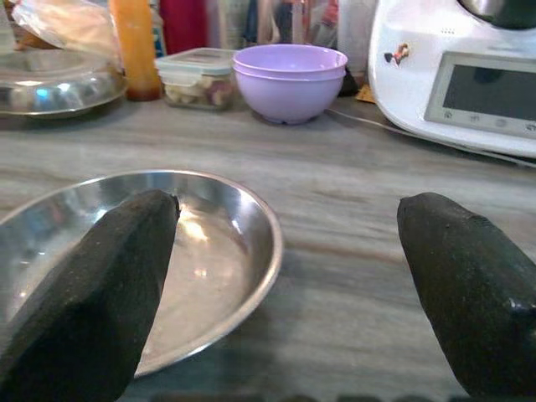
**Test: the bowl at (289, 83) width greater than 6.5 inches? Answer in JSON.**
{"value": false}

